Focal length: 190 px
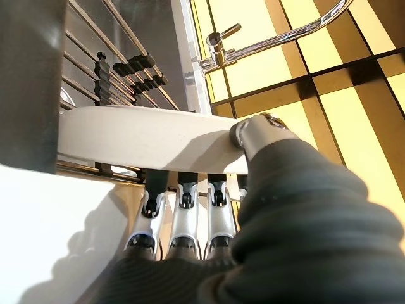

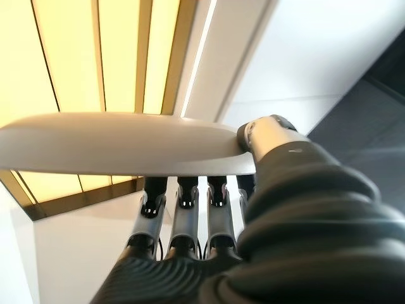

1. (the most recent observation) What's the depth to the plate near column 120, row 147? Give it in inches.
4
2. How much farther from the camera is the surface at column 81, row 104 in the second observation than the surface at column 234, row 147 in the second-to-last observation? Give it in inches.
25
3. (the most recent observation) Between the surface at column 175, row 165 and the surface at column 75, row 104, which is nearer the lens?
surface at column 175, row 165
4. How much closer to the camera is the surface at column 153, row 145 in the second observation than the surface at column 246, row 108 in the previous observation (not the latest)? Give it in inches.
20
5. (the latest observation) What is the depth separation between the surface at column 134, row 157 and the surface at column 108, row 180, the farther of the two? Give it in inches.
42
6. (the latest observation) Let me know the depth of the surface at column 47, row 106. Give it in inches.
27
